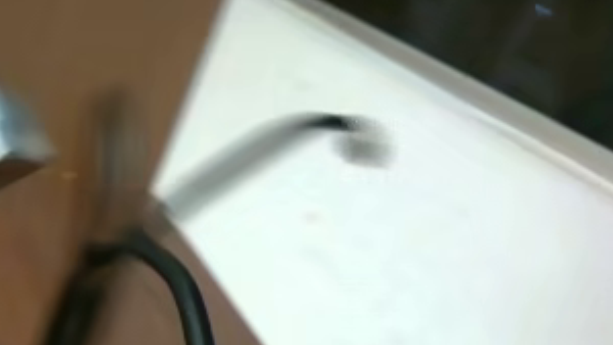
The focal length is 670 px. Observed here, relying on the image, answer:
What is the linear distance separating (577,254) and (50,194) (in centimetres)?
66.5

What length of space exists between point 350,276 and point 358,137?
0.152 m

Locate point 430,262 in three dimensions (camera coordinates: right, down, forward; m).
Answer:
(0.114, 0.086, 0.646)

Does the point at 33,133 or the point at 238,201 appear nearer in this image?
the point at 33,133

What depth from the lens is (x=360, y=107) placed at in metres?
0.754

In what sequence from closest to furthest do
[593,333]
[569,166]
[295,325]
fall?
[593,333] < [569,166] < [295,325]

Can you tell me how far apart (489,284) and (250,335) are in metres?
0.321

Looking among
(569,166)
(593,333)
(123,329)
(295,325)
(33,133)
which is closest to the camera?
(33,133)

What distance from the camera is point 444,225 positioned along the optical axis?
2.109ft

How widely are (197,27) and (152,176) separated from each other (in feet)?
0.812

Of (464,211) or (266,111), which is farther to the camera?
(266,111)

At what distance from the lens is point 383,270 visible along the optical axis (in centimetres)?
68.5

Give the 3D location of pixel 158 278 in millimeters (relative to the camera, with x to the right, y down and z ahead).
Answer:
(-190, 136, 828)

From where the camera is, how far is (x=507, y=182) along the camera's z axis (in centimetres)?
60.5

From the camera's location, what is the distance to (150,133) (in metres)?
1.013

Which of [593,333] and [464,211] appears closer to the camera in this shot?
[593,333]

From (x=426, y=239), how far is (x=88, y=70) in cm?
53.3

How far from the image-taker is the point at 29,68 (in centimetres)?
86.2

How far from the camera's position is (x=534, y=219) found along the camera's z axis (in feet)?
1.907

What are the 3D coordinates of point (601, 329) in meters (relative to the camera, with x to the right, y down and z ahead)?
(0.217, 0.119, 0.525)

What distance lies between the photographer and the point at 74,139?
0.947m

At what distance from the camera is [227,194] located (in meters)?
0.909

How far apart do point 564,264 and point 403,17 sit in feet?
1.364
